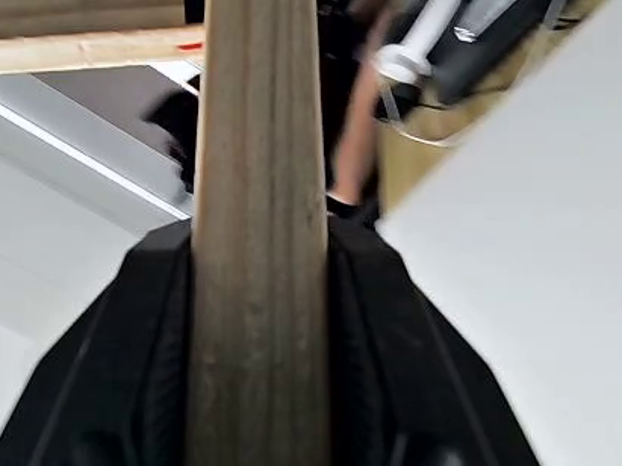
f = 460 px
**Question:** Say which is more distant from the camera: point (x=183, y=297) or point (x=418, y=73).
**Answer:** Looking at point (x=183, y=297) and point (x=418, y=73), the one further back is point (x=418, y=73).

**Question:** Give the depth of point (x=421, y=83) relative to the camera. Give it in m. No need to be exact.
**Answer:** Point (x=421, y=83) appears at a camera distance of 0.65 m.

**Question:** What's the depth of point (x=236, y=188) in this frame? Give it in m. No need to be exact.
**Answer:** The depth at point (x=236, y=188) is 0.08 m.

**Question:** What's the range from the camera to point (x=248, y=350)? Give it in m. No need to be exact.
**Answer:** The distance between the lens and point (x=248, y=350) is 0.07 m.

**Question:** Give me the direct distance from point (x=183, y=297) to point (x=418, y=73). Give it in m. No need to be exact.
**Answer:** The actual distance between point (x=183, y=297) and point (x=418, y=73) is close to 0.63 m.

